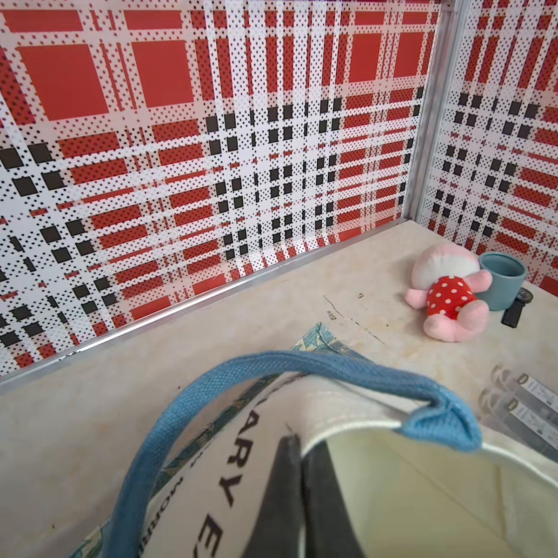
Tell me: the red dotted dress or the blue strap, which is nearer the camera?
1: the red dotted dress
2: the blue strap
-> 2
In this image, is the red dotted dress narrower than 20 cm?
1: Yes
2: No
-> 1
